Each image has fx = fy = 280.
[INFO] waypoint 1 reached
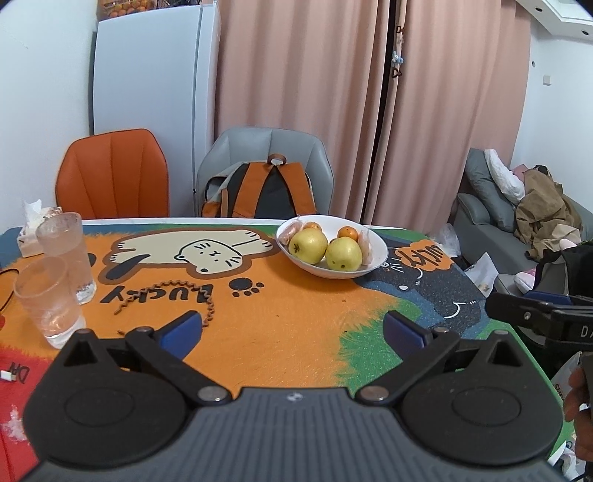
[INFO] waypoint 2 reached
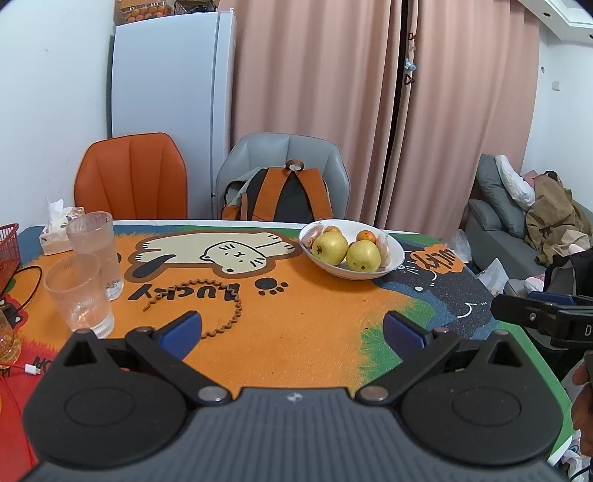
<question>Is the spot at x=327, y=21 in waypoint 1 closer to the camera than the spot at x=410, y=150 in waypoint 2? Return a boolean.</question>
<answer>True</answer>
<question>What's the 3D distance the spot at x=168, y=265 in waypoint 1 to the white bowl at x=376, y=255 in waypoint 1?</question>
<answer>376 mm.</answer>
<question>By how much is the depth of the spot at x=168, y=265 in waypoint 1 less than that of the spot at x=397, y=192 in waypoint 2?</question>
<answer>1336 mm.</answer>
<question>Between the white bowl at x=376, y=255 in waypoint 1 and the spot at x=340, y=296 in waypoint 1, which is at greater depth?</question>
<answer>The white bowl at x=376, y=255 in waypoint 1.</answer>
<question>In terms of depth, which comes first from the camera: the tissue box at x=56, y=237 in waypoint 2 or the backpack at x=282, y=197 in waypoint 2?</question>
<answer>The tissue box.</answer>
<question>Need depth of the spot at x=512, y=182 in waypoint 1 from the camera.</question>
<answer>1584 mm.</answer>
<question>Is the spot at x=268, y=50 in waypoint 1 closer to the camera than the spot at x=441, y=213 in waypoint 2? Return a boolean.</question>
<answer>True</answer>
